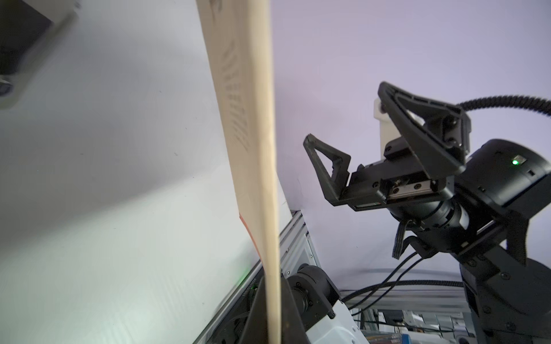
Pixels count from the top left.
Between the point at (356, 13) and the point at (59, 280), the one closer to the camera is the point at (59, 280).
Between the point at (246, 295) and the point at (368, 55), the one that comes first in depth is the point at (246, 295).
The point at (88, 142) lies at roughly 0.225 metres from the camera.
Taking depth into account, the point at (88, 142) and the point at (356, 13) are 0.562 metres apart.
